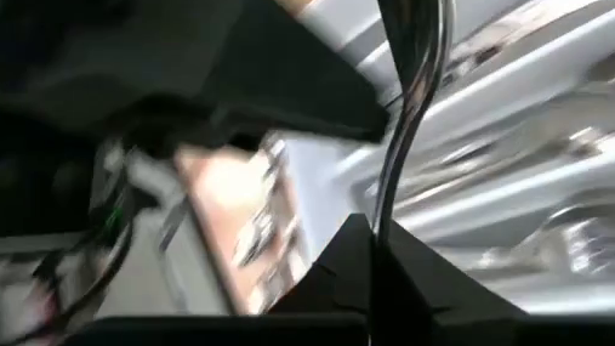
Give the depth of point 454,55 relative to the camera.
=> About 26.0 cm
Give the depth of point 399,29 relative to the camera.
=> About 8.5 cm
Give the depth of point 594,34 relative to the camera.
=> About 17.6 cm
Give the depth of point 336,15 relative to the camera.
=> About 31.3 cm
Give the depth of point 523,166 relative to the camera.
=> About 21.9 cm
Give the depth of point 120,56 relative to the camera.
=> About 9.2 cm
